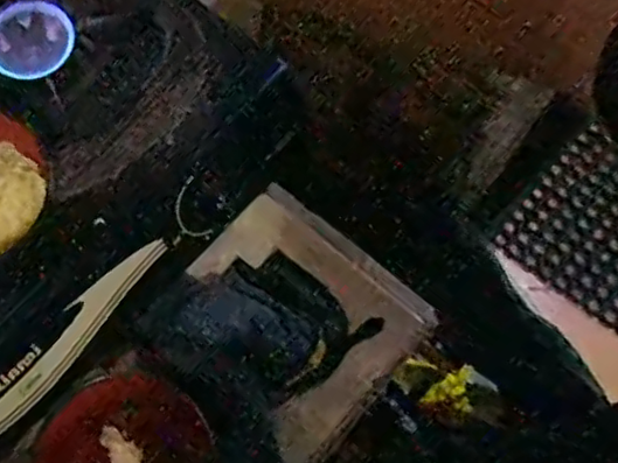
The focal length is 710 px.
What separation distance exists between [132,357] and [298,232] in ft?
0.664

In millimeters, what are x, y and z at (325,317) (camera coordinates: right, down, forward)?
(14, 81, 672)

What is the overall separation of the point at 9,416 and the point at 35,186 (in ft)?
0.641

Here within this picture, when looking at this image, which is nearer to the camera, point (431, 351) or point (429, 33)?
point (429, 33)

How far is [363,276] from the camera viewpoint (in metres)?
0.698

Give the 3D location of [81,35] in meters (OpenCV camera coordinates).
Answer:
(-0.210, -0.182, 0.634)

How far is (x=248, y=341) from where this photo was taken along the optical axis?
25.91 inches

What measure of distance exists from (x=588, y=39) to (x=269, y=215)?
309mm

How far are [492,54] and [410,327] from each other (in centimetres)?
24.8

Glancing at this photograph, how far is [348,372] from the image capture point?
65.4cm

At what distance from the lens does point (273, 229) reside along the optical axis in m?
0.694

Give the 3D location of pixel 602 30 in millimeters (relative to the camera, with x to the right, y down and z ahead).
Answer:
(193, -134, 518)

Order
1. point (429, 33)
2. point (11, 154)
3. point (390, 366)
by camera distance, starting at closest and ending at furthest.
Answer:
1. point (11, 154)
2. point (429, 33)
3. point (390, 366)

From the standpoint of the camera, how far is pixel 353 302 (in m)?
0.681

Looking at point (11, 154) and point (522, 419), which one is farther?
point (522, 419)

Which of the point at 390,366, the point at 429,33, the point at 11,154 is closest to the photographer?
the point at 11,154

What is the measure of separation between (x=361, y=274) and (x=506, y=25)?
25.9 cm

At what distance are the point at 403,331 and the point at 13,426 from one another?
0.354 m

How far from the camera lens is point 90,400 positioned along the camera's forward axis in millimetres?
584

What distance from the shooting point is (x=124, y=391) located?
0.601m

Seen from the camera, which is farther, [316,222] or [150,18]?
[316,222]

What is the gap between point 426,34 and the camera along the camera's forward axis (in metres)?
0.592

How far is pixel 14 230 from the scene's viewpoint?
1.649 ft
